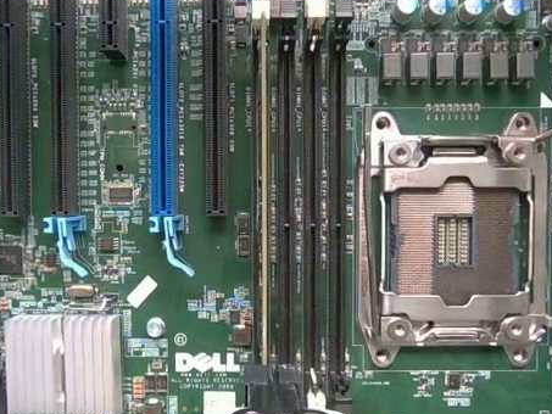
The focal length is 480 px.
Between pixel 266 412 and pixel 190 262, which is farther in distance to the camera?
pixel 190 262

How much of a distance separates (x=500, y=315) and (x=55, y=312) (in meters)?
0.181

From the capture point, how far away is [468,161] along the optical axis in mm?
194

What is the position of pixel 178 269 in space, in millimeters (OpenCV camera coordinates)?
(-40, 26, 194)

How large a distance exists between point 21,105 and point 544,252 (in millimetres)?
219

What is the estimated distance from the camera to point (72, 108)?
18.9cm

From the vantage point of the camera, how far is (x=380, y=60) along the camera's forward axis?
0.197 m

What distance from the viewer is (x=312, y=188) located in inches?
7.68

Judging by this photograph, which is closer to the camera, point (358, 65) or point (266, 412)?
point (266, 412)

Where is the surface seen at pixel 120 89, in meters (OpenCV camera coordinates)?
(-0.064, -0.048, 0.193)

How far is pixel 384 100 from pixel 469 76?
1.31 inches

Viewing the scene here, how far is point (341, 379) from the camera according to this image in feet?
0.620

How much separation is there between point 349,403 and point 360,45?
5.52 inches

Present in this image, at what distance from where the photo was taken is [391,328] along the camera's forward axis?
19.3 centimetres

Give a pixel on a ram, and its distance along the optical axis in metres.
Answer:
(263, 192), 0.190 metres

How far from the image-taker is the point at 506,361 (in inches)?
7.89

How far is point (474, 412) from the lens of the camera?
20.0cm
